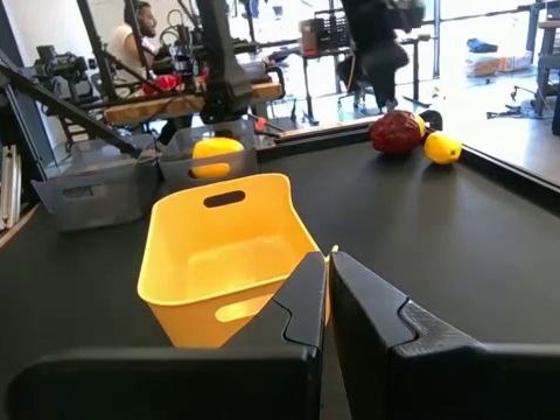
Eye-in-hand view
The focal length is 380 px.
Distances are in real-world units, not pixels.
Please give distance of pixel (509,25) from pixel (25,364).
184.8 in.
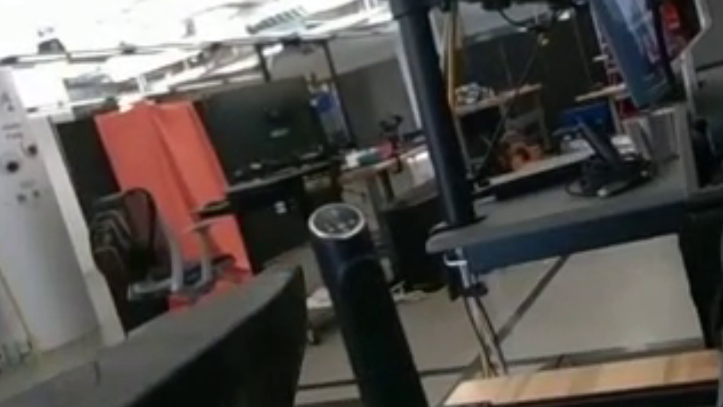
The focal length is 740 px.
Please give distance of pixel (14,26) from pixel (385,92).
103.3 in.
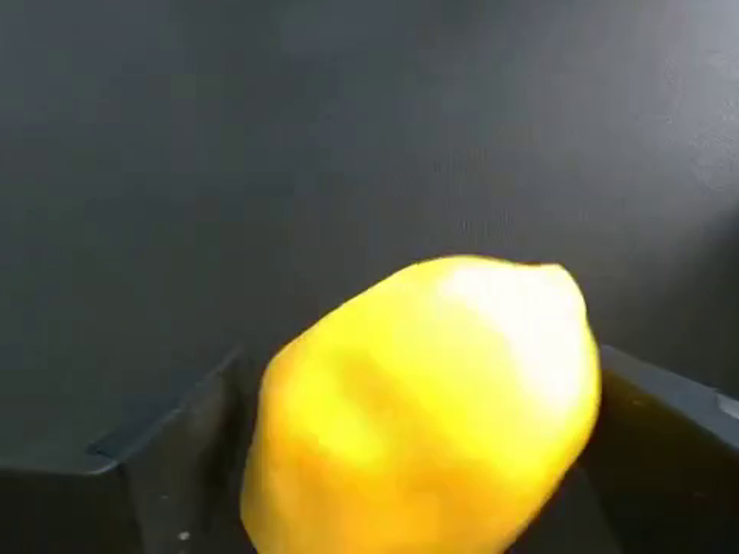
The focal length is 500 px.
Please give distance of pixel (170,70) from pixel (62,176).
2.1 in.
